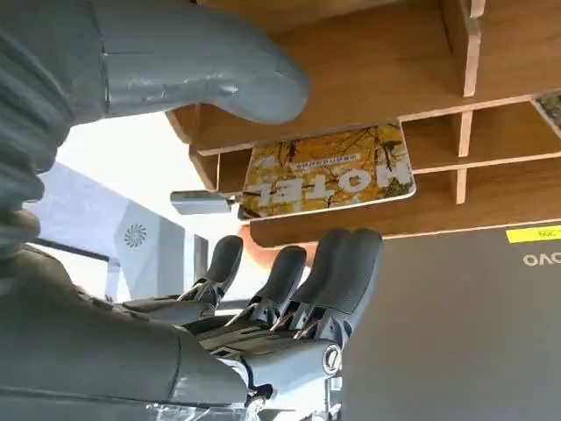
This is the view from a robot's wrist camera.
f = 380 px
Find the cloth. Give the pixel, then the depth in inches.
can't see any cloth

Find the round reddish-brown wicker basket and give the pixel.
not found

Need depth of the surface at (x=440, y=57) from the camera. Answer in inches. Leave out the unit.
5.2

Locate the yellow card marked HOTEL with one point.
(x=329, y=172)

